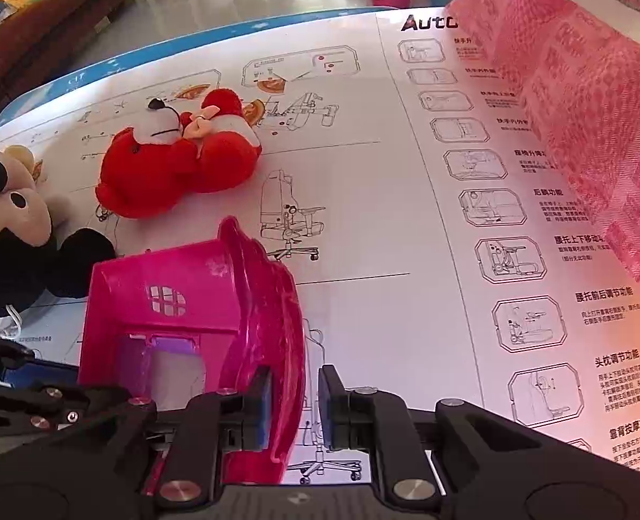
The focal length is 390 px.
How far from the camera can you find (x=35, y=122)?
0.370m

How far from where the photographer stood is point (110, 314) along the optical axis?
0.514ft

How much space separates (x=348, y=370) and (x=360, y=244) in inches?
2.90

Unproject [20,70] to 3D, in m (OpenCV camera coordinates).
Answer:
(-1.214, -0.807, 1.160)

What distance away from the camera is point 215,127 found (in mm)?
228

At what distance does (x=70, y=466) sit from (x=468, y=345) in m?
0.180

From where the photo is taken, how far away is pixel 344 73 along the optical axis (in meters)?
0.329

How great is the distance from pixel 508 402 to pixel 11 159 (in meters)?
0.318

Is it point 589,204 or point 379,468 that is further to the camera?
point 589,204

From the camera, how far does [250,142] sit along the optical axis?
0.780ft

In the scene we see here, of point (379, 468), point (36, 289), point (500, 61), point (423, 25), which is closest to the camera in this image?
point (379, 468)

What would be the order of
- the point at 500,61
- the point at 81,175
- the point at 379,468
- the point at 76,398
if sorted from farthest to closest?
the point at 81,175
the point at 500,61
the point at 76,398
the point at 379,468

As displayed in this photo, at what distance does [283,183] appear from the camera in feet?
0.848

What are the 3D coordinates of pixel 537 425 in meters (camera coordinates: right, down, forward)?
(0.108, 0.079, 0.162)

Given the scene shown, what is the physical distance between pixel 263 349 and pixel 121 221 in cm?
18.2

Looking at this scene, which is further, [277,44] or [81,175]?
[277,44]

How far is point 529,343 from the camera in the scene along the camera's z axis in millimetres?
185

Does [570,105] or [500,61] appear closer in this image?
[570,105]

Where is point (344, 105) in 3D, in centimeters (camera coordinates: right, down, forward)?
(2.1, -12.2, 30.0)

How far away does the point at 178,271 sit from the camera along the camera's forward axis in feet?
0.496

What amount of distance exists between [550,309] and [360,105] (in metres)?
0.205

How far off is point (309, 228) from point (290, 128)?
97 mm

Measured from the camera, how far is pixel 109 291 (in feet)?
0.511
